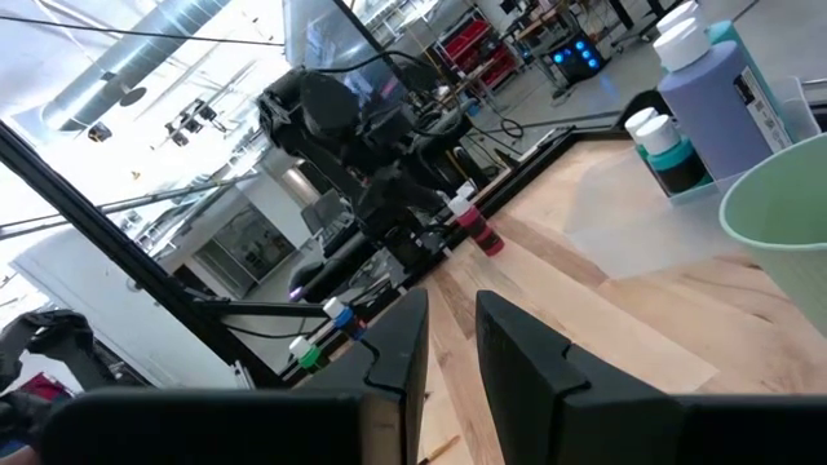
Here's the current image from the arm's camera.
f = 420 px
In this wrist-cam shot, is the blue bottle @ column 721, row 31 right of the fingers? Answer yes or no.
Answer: yes
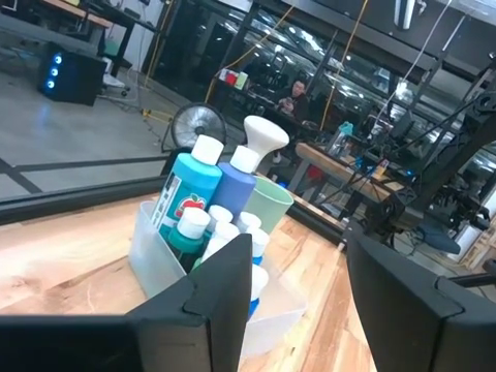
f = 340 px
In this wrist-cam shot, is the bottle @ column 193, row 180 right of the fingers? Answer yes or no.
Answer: no
